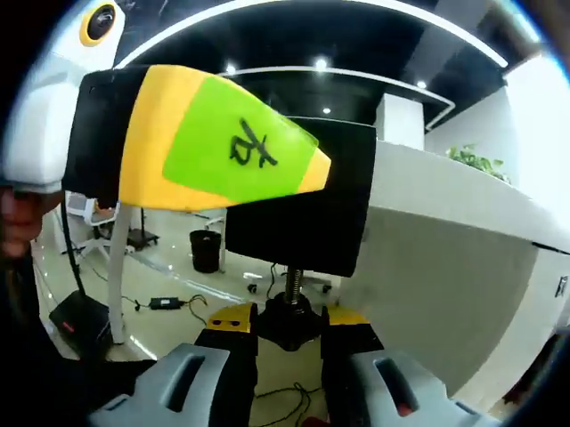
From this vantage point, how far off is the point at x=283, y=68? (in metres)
approximately 2.505 m

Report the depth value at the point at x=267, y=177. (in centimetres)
approximately 4.4 cm

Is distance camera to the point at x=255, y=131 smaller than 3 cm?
nope

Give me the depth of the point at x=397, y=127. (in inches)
approximately 99.7 in

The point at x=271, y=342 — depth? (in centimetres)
approximately 74.0 cm

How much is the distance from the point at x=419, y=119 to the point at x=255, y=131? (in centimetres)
approximately 363.6 cm

